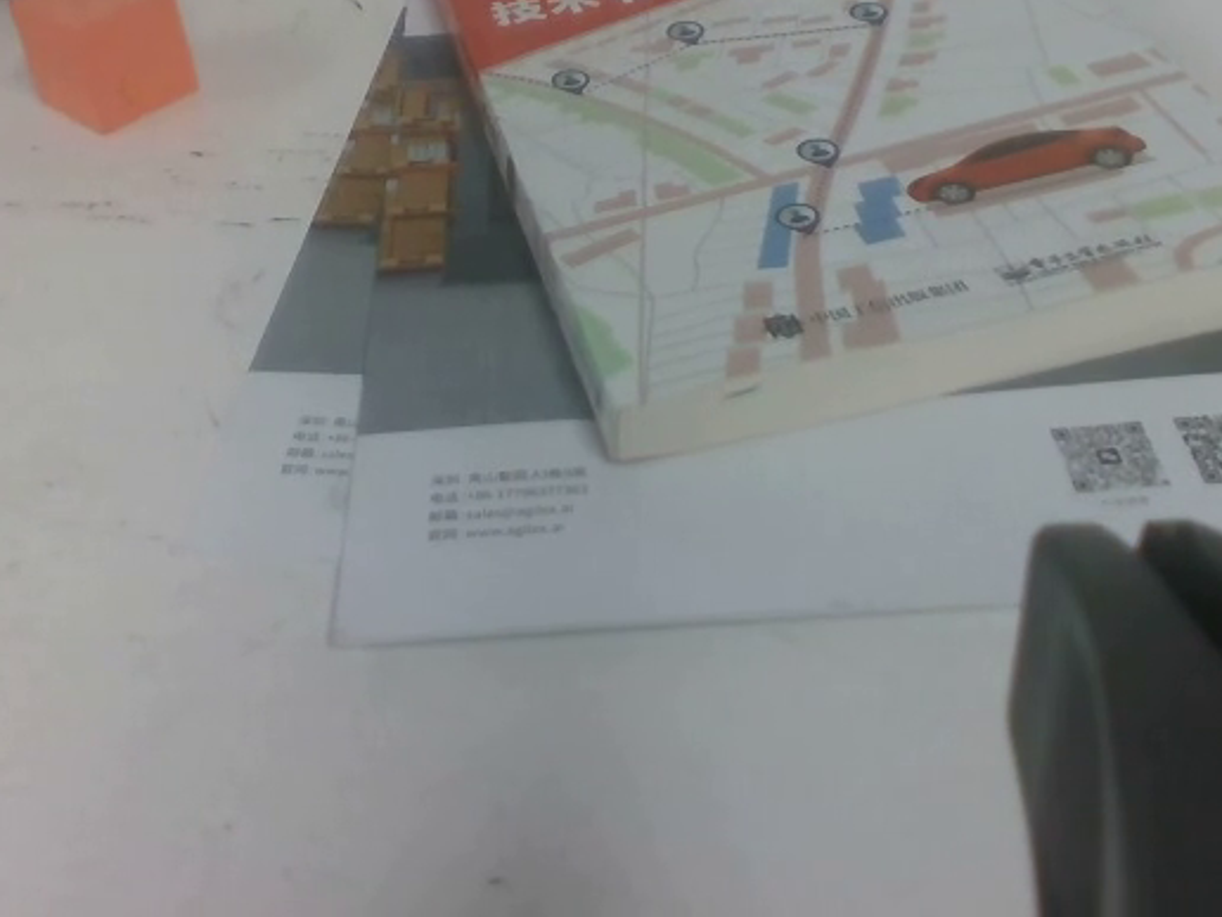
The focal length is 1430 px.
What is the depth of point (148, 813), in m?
0.256
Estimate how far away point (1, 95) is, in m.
0.456
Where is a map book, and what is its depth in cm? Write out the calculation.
Pixel: (844, 159)
Endpoints: (515, 204), (1163, 51)
Span in pixels = √((1163 − 515)² + (204 − 51)²) = 666 px
Physical span ≈ 17.9 cm
Distance from the camera = focal length × physical span ÷ span in pixels = 1430 × 17.9 ÷ 666 = 38.4 cm
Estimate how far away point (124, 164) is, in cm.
41.9
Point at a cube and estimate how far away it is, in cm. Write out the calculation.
Pixel: (100, 27)
Endpoints: (33, 76), (178, 12)
Span in pixels = √((178 − 33)² + (76 − 12)²) = 158 px
Physical span ≈ 4.9 cm
Distance from the camera = focal length × physical span ÷ span in pixels = 1430 × 4.9 ÷ 158 = 44.3 cm
